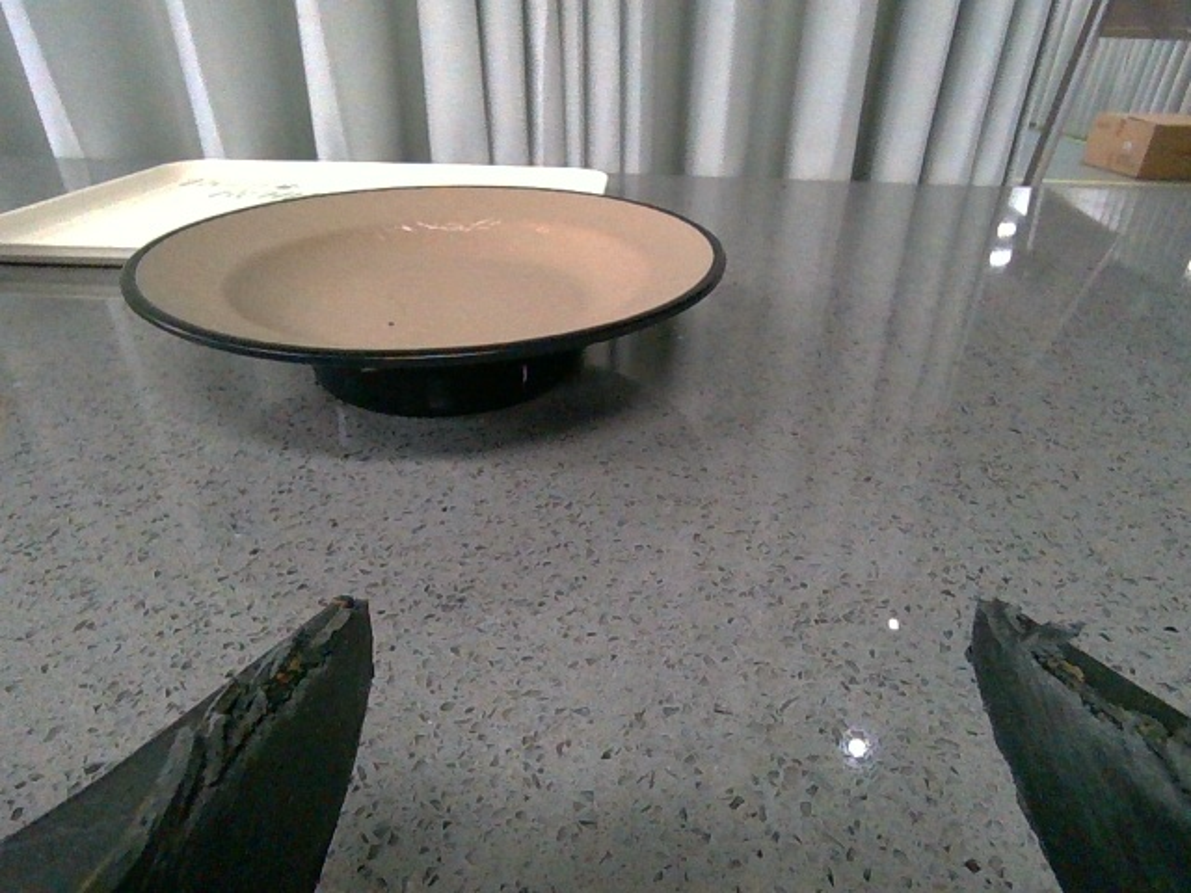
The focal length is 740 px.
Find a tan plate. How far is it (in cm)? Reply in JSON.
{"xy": [421, 270], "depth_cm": 34.9}
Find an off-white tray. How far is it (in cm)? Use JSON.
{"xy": [112, 207], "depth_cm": 53.2}
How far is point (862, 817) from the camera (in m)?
0.14
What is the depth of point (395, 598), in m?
0.19
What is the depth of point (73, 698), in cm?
15.8
